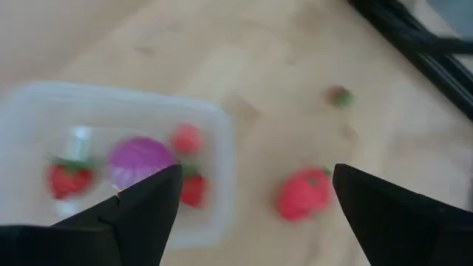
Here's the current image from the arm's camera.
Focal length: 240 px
**Is the tupperware seen at [44, 117] less than 0.3 m away from the gripper tips or not?
(A) Yes
(B) No**
A

